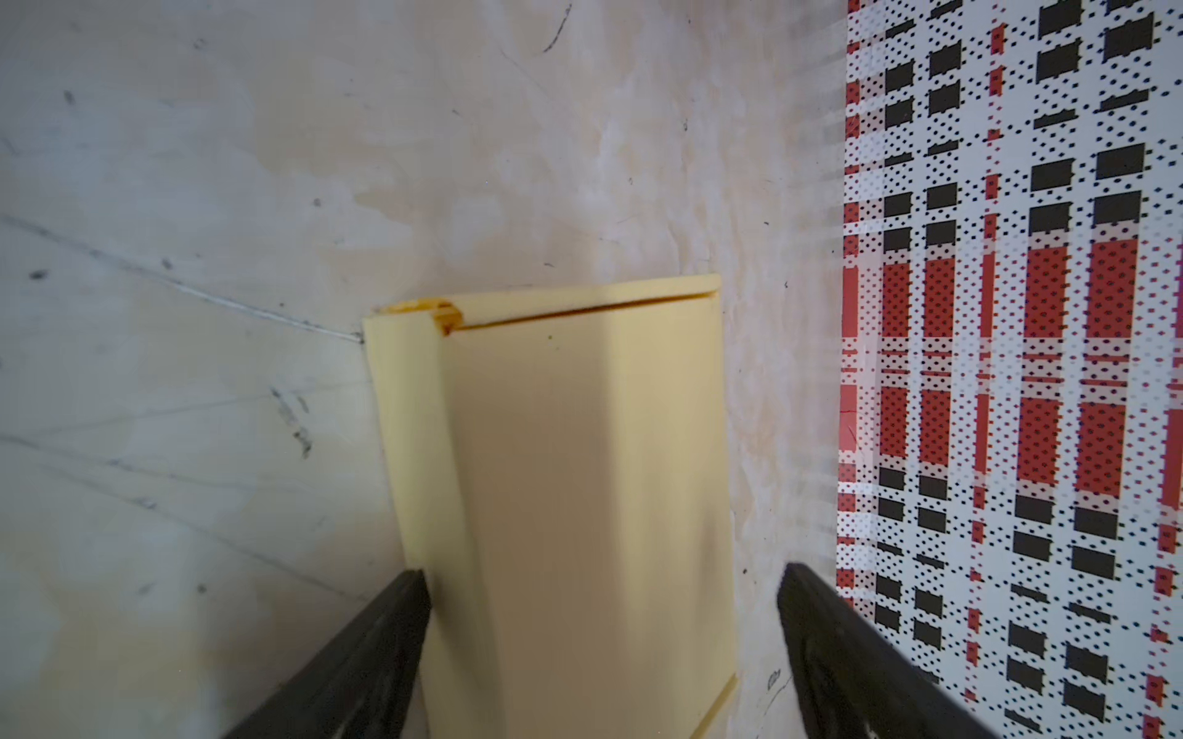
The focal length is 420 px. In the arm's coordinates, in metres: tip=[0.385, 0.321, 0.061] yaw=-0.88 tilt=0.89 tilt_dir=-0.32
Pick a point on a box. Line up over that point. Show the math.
Box: pixel (577, 479)
Going straight down, the gripper lands at: (480, 531)
Gap right in the picture ~ 0.001 m
Gap up in the picture ~ 0.024 m
Picture right, in the arm's axes = (cos(yaw), sin(yaw)) = (cos(-0.88), sin(-0.88)) = (0.637, -0.771)
Picture up, in the arm's axes = (-sin(yaw), cos(yaw)) = (0.771, 0.637)
Move = gap right * picture right + gap up * picture up = 0.001 * (0.637, -0.771) + 0.024 * (0.771, 0.637) = (0.019, 0.015) m
New position = tip + move = (0.385, 0.321) + (0.019, 0.015) = (0.404, 0.336) m
Length of the move = sqrt(0.019**2 + 0.015**2) = 0.024 m
Already lined up (within 0.02 m)? 0.024 >= 0.02, so no
